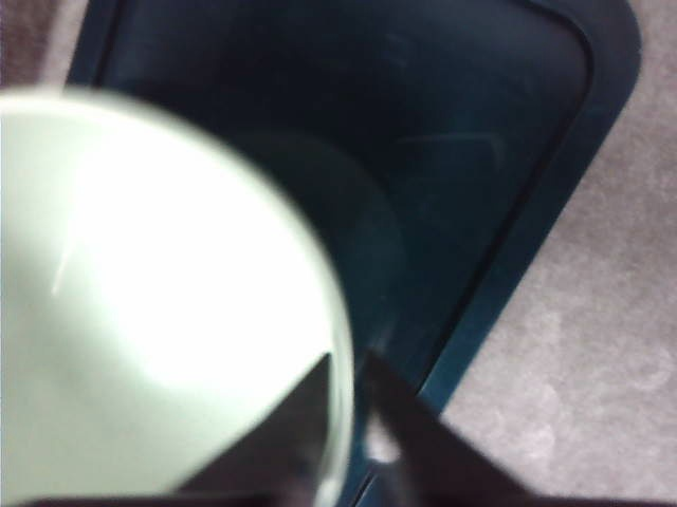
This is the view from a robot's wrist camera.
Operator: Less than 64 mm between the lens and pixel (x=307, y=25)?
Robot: No.
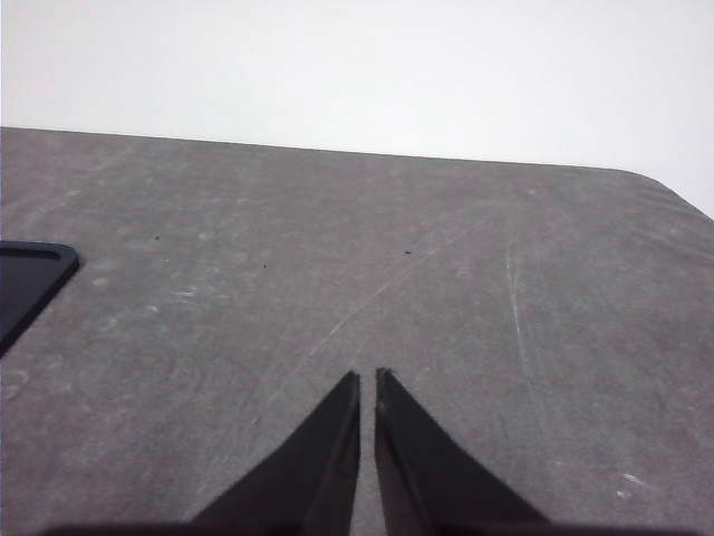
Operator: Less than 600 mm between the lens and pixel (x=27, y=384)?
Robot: Yes.
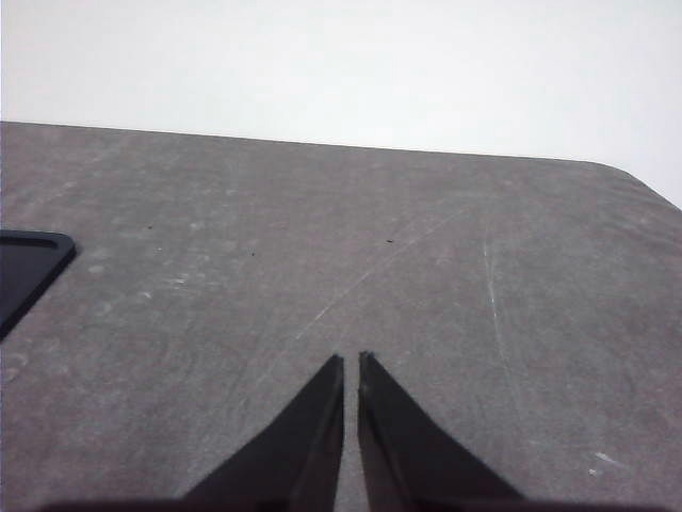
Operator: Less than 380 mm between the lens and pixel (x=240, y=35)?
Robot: No.
